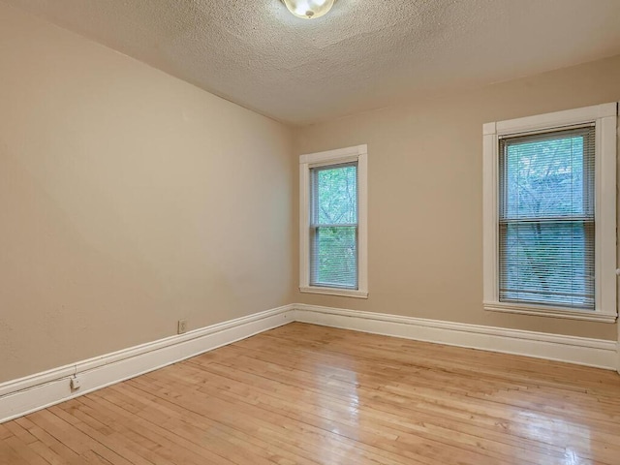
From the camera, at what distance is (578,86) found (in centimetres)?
307

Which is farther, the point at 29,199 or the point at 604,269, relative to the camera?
the point at 604,269

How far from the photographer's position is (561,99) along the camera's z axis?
10.3 ft

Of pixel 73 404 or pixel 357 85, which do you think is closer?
pixel 73 404

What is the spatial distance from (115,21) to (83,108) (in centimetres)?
64

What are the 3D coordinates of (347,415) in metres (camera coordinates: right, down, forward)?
(0.23, 1.12, 2.21)

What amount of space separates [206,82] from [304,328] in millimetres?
2889

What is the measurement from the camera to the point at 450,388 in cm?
259

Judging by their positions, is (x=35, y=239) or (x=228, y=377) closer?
(x=35, y=239)

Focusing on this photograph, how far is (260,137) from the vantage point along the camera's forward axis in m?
4.25

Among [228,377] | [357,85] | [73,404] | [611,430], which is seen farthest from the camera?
[357,85]

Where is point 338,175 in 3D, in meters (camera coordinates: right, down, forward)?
(0.36, -0.71, 4.49)

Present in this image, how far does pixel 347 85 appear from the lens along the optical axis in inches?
135

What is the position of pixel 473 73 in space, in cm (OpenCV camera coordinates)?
(145, -141, 319)

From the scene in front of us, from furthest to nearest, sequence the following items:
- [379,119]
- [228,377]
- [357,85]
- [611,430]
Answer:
[379,119] → [357,85] → [228,377] → [611,430]

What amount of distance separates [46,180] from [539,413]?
11.5 feet

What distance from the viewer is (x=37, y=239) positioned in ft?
7.70

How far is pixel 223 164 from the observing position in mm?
3744

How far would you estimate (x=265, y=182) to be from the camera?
433 cm

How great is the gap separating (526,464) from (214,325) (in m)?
2.75

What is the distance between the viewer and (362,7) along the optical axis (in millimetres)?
2252

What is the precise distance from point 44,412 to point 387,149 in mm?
3741

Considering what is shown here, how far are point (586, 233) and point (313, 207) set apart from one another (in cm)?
285
